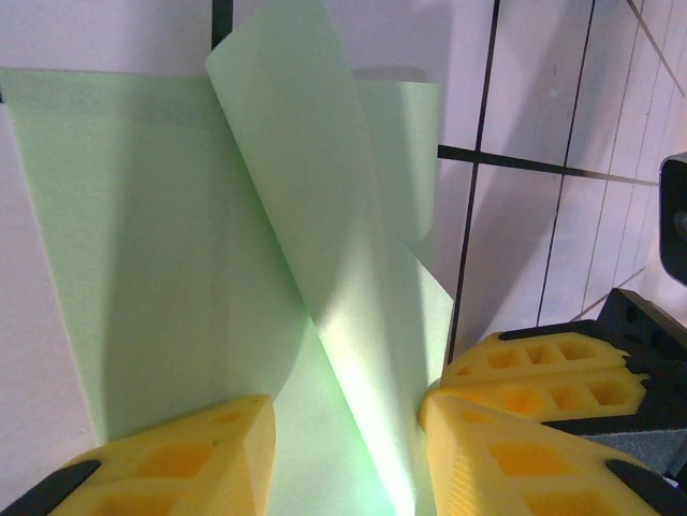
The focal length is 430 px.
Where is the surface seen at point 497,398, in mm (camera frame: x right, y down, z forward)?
(48, 43, 131)

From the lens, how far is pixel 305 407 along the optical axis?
0.11 metres

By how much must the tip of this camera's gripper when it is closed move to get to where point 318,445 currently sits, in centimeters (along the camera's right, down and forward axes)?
(-0.8, 1.6, 2.1)

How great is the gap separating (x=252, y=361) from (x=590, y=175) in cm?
25.3

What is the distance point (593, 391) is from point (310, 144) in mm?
113

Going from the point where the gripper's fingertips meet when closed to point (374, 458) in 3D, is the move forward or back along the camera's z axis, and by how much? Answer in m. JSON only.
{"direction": "forward", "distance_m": 0.022}

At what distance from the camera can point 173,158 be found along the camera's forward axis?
0.232ft

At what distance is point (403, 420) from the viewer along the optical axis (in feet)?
0.37

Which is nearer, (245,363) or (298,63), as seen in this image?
(298,63)

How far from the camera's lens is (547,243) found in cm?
22.3

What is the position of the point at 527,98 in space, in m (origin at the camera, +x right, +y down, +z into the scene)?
(0.074, -0.065, 0.168)

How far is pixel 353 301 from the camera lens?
0.298ft

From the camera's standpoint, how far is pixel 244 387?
0.301ft

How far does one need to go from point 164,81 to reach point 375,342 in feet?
0.22

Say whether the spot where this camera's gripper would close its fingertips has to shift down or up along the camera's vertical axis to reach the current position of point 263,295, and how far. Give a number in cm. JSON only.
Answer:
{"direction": "up", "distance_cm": 2.7}

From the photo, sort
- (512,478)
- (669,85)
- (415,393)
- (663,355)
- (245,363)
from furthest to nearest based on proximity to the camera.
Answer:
(669,85) > (663,355) > (415,393) > (245,363) > (512,478)

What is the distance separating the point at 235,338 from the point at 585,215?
0.26 meters

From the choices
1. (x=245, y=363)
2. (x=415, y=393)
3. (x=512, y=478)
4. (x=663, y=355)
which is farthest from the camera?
(x=663, y=355)

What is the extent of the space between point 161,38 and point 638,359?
0.15 meters

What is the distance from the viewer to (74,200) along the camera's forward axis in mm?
61

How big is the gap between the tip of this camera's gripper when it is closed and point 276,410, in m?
0.02

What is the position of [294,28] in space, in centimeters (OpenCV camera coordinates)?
(-0.8, -3.8, 6.8)

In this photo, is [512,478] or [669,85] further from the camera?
[669,85]

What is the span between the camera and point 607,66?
0.783ft

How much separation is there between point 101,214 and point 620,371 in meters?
0.14

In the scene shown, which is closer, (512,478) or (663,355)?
(512,478)

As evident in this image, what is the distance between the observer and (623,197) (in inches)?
13.46
